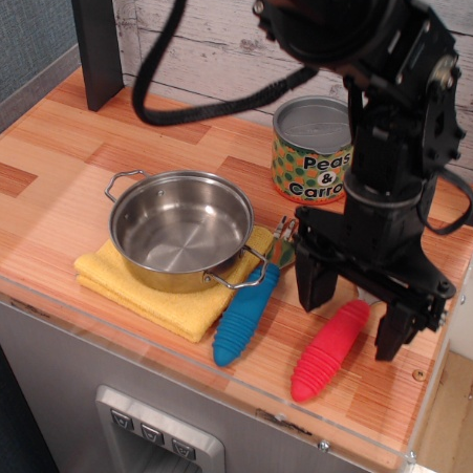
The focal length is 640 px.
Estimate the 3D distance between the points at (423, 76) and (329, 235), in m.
0.122
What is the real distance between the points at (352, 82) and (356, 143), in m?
0.048
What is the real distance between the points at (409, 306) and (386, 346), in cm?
3.5
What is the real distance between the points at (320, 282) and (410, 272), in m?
0.069
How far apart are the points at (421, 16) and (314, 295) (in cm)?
19.6
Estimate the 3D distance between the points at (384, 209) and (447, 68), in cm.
7.3
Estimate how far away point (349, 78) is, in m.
0.269
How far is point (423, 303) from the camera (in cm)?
34.3
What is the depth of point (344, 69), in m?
0.228
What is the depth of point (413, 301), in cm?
34.5
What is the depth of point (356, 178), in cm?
32.8
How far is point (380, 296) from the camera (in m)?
0.363
